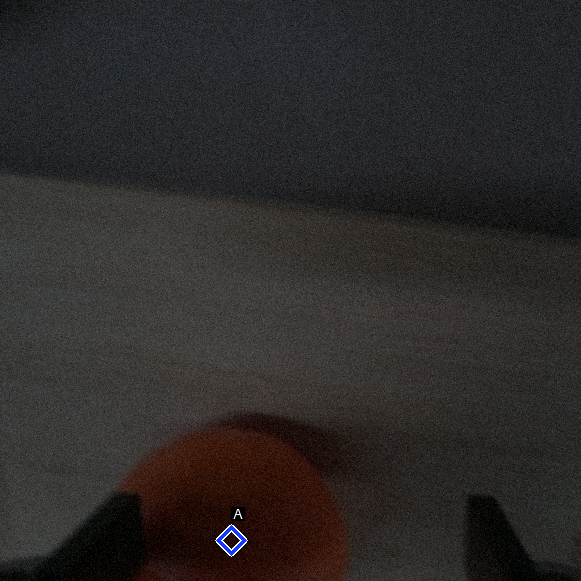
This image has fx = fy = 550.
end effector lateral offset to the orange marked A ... left: 2 centimetres
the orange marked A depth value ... 15 centimetres
